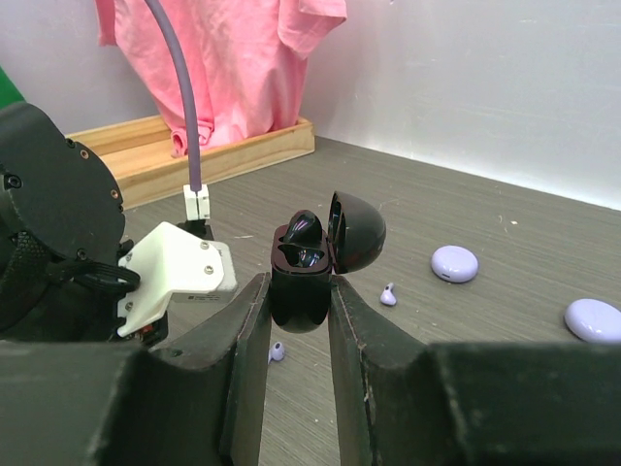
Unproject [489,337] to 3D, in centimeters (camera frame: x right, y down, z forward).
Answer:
(17.3, 9.4, 35.4)

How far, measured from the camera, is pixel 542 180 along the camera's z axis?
580 millimetres

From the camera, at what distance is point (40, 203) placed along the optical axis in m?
0.147

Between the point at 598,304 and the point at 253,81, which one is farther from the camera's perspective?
the point at 253,81

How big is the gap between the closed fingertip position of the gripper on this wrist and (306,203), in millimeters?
413

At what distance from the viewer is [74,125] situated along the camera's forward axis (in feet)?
2.431

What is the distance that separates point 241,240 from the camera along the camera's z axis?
49.1 centimetres

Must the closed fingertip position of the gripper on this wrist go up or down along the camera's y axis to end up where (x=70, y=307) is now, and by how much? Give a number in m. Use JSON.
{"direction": "down", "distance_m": 0.020}

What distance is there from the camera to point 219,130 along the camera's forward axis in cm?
70.7

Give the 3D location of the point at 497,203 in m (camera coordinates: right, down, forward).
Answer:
(0.274, -0.048, 0.541)

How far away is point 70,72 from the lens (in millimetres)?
703

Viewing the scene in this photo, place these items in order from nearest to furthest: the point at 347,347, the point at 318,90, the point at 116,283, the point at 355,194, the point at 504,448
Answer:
the point at 504,448 → the point at 347,347 → the point at 116,283 → the point at 355,194 → the point at 318,90

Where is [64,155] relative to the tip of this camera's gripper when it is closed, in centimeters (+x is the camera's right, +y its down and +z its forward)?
(-9.9, -5.2, 1.0)

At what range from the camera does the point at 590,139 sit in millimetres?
521

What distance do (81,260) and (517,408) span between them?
0.174 meters

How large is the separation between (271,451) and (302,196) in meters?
0.367

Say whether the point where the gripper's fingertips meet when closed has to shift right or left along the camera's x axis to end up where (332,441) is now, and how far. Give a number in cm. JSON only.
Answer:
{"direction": "right", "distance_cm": 2.2}

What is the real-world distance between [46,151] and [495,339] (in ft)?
1.210

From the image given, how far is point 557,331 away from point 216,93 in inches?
25.00

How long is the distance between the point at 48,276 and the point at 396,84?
613 mm

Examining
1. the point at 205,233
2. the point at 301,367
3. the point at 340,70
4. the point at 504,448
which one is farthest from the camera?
the point at 340,70

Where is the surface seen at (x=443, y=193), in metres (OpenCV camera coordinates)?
(0.206, -0.065, 0.566)

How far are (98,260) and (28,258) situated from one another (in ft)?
0.084

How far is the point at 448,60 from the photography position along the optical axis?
57.7cm

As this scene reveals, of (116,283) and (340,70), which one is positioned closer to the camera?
(116,283)

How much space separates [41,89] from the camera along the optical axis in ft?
2.227

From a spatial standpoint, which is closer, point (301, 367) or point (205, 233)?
point (205, 233)
